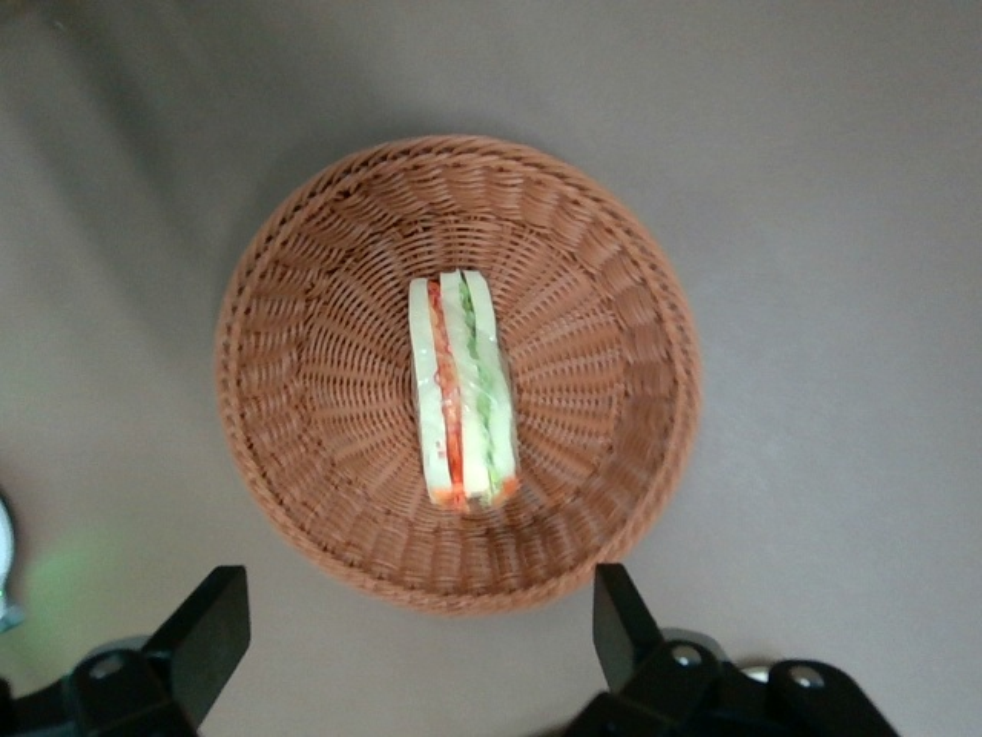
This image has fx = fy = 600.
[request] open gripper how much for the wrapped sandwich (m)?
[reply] Roughly 0.049 m.
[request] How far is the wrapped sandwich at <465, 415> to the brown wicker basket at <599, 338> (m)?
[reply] Roughly 0.118 m.
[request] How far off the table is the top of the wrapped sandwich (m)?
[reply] Roughly 0.127 m.
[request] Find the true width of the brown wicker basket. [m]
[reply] Roughly 0.286 m.
